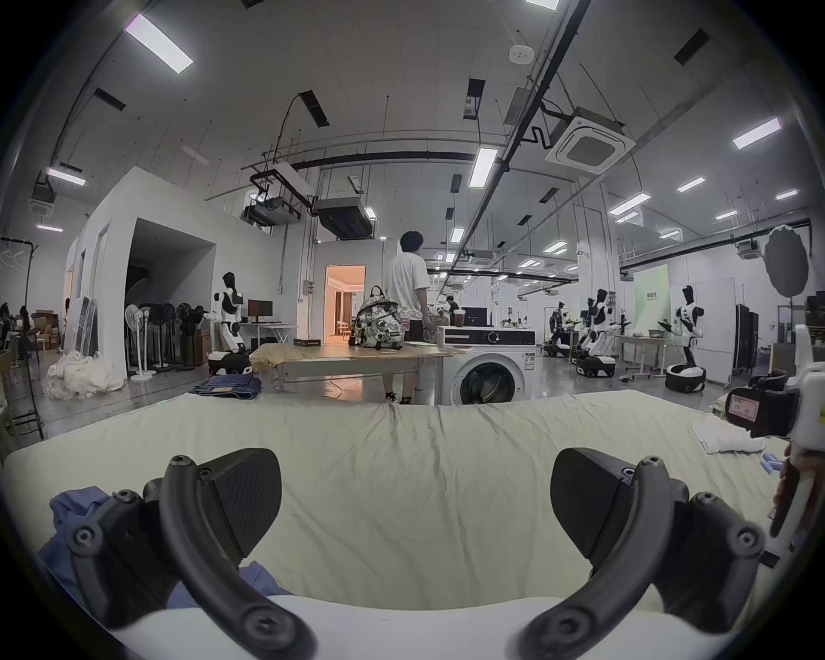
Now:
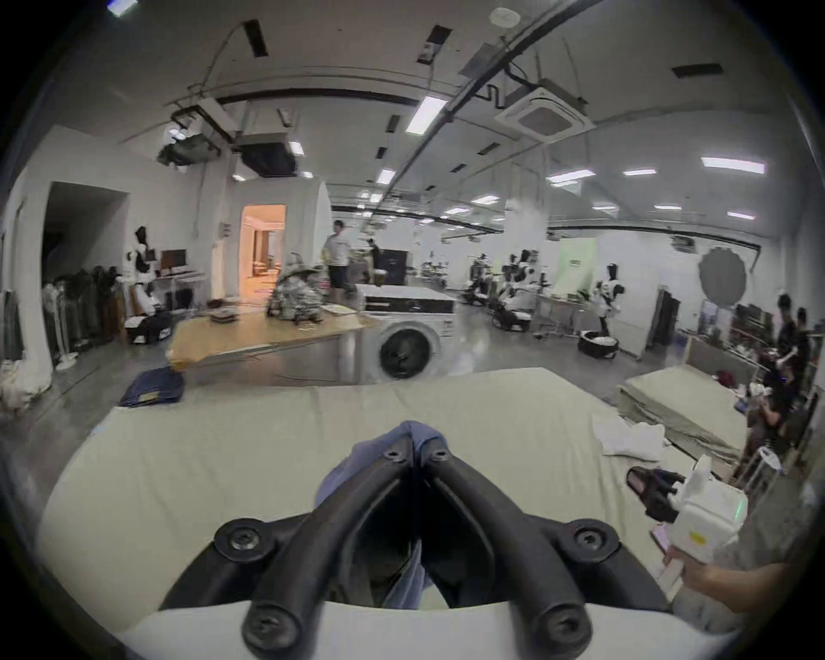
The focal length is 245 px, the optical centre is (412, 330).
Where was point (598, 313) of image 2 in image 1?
[682, 342]
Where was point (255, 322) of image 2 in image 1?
[338, 348]
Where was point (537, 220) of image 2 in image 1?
[608, 260]
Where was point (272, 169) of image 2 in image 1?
[350, 232]
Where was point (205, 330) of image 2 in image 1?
[287, 347]
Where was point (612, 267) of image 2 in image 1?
[687, 289]
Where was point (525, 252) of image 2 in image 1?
[601, 291]
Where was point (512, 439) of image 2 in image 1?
[607, 445]
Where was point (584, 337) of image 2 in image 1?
[671, 372]
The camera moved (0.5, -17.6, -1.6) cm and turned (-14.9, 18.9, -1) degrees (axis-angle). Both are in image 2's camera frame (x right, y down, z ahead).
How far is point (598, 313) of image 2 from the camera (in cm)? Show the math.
Match in image 1: (682, 342)
Lens distortion: too large to triangulate
Depth by eye ~ 335.5 cm
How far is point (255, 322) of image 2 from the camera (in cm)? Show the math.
Match in image 1: (338, 348)
Lens distortion: too large to triangulate
Depth by eye ~ 103.1 cm
